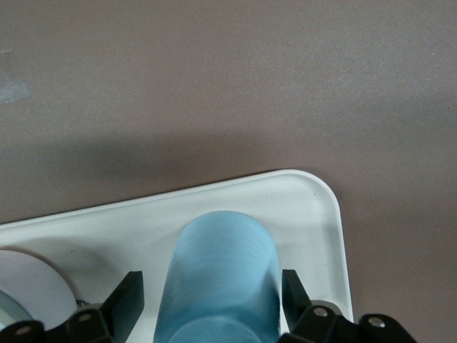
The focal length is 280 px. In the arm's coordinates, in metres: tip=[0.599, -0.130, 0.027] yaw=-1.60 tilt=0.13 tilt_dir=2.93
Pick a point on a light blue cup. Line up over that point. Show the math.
Light blue cup: pixel (225, 274)
Where the gripper would land: (217, 252)
Error right in the image ~ 0.009 m
Error up in the image ~ 0.026 m (measured in the arm's xy plane; from this camera angle, the point appears below the landing spot)
Image right, in the arm's axes = (cos(yaw), sin(yaw)) = (cos(-1.60), sin(-1.60)) = (-0.029, -1.000)
Image up, in the arm's axes = (-sin(yaw), cos(yaw)) = (1.000, -0.029)
Move = error right * image right + error up * image up = 0.009 * (-0.029, -1.000) + 0.026 * (1.000, -0.029) = (0.026, -0.010) m
New position = tip + move = (0.599, -0.130) + (0.026, -0.010) = (0.625, -0.140) m
Distance to move = sqrt(0.026**2 + (-0.010)**2) = 0.028 m
Lined up before the move (within 0.02 m)? 0.028 >= 0.02, so no
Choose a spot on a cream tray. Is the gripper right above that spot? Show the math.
Cream tray: pixel (313, 207)
Where the gripper would land: (217, 252)
Error right in the image ~ 0.066 m
Error up in the image ~ 0.033 m
Image right, in the arm's axes = (cos(yaw), sin(yaw)) = (cos(-1.60), sin(-1.60)) = (-0.029, -1.000)
Image up, in the arm's axes = (-sin(yaw), cos(yaw)) = (1.000, -0.029)
Move = error right * image right + error up * image up = 0.066 * (-0.029, -1.000) + 0.033 * (1.000, -0.029) = (0.031, -0.067) m
New position = tip + move = (0.599, -0.130) + (0.031, -0.067) = (0.630, -0.197) m
Distance to move = sqrt(0.031**2 + (-0.067)**2) = 0.074 m
Lined up (within 0.02 m)? 0.074 >= 0.02, so no
